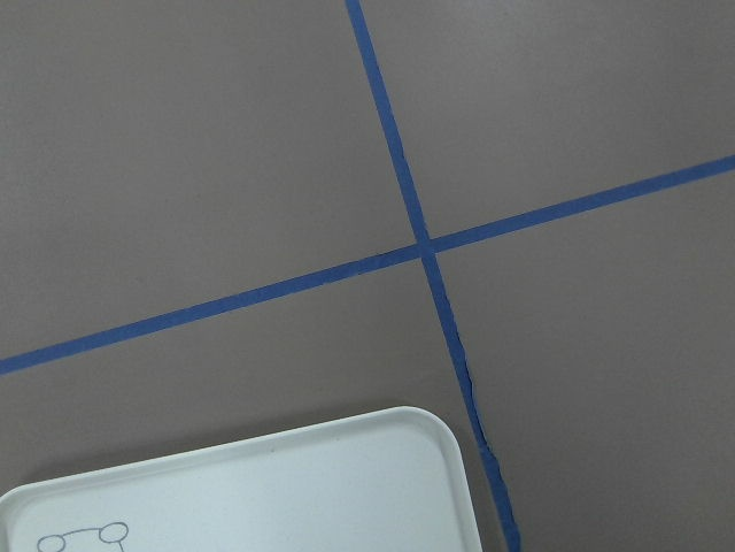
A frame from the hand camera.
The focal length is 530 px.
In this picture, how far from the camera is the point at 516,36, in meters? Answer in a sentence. The distance between the lens and the point at 516,36 is 0.39 m.
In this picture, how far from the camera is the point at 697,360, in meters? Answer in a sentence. The distance between the lens and the point at 697,360 is 0.35 m.
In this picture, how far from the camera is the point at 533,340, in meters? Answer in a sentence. The distance between the lens and the point at 533,340 is 0.36 m.
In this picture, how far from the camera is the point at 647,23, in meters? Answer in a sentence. The distance between the lens and the point at 647,23 is 0.38 m.
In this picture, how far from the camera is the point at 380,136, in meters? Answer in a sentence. The distance between the lens and the point at 380,136 is 0.38 m.
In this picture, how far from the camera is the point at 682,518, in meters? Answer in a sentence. The distance between the lens and the point at 682,518 is 0.34 m.
